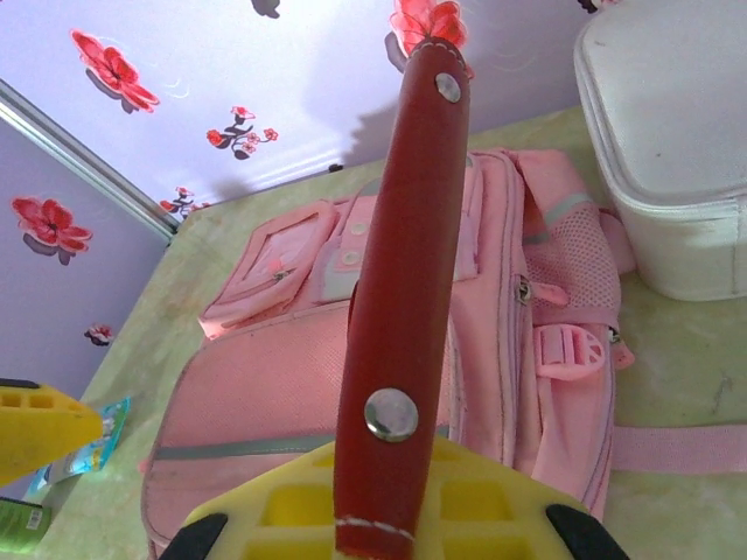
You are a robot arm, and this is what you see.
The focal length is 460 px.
- Rotate the picture 270 degrees clockwise. Does the pink buckle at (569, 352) end up above or below the pocket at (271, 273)?
A: above
B: below
- A
- If the pocket started tipping sideways toward the pink buckle, which side of the pocket, right or left as the camera sees it, would need a brace?
A: left
B: right
- B
- Suppose a radar at the camera lens pinged once. Would the echo off the pocket arrive after the echo off the pink buckle?
A: no
B: yes
- B
- The bag at (535, 349) should sit in the middle of the final image. Trimming is not allowed, only adding canvas: which side, right or left?
A: right
B: left
- A
